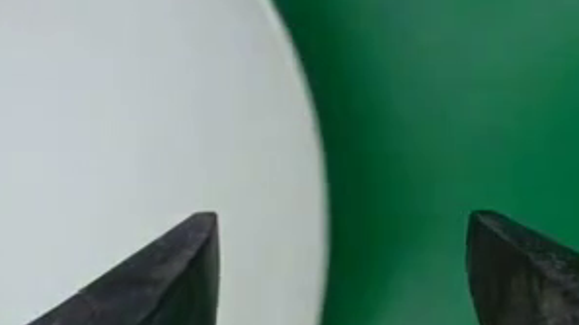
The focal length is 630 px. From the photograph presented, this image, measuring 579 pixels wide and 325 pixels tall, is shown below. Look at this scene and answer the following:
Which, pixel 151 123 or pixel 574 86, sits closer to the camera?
pixel 574 86

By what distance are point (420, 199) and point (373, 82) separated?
30 millimetres

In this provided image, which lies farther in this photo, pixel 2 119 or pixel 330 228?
pixel 2 119

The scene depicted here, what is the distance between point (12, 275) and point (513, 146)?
15.9 cm

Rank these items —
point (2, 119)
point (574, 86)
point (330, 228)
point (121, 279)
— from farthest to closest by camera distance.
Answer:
1. point (2, 119)
2. point (330, 228)
3. point (574, 86)
4. point (121, 279)

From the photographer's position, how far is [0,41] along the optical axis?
19.8 cm

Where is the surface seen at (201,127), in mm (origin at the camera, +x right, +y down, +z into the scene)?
(-23, -9, 167)

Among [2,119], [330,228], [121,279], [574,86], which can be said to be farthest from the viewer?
[2,119]

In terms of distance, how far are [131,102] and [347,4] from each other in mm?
67

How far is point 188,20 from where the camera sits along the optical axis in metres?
0.17

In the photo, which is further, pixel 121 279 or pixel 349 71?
pixel 349 71

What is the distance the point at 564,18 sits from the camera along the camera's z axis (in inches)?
5.24

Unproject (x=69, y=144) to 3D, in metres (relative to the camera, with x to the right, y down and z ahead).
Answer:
(-0.066, -0.005, 0.190)

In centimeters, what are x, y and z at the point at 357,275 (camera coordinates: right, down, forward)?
(1.7, 2.8, 15.8)

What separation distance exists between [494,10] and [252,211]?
76mm

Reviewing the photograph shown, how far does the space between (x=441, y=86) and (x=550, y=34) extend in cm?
2.6

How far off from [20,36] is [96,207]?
59 millimetres

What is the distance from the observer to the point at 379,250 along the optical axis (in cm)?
15.5

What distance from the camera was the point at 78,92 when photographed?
0.18m

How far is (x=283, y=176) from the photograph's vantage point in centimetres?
15.7

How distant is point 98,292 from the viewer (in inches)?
2.94

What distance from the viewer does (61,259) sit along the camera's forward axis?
196 mm

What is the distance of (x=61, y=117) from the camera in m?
0.19
